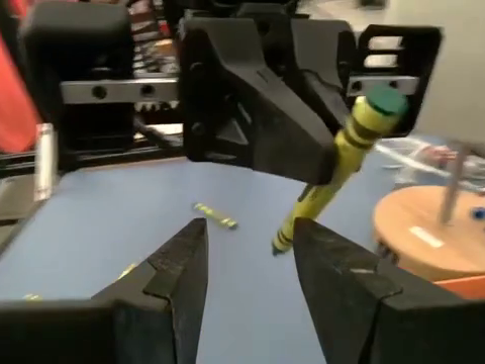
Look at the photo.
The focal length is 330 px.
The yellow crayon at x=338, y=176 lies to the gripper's right.
